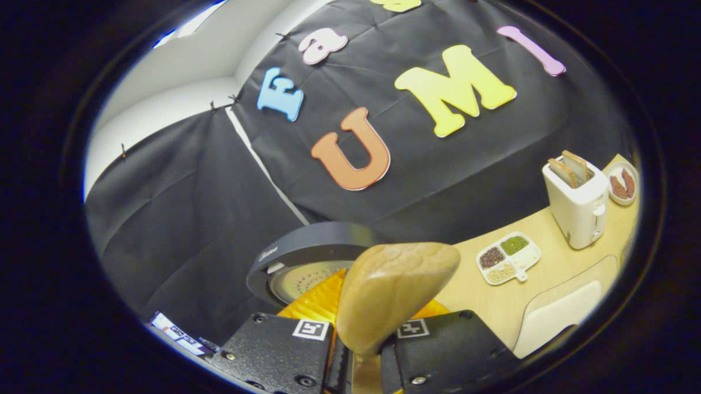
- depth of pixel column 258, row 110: 866 millimeters.
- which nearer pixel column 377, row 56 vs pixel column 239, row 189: Pixel column 377, row 56.
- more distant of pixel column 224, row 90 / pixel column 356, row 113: Pixel column 224, row 90.
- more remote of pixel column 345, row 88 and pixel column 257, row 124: Pixel column 257, row 124.
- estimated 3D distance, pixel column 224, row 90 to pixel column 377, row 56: 1240 millimeters.
